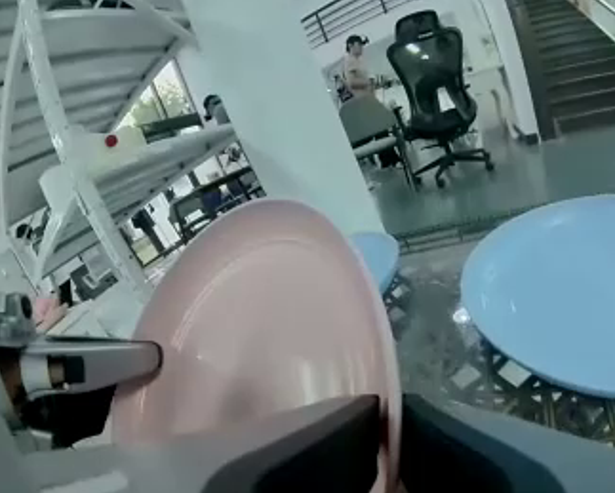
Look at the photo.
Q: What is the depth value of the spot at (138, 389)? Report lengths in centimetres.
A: 22.1
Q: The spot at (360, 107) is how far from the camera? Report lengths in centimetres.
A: 179.0
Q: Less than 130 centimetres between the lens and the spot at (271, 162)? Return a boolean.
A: True
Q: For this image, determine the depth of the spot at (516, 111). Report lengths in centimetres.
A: 198.2
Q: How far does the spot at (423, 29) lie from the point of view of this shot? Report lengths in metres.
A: 1.486
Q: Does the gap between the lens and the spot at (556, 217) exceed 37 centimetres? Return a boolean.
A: False
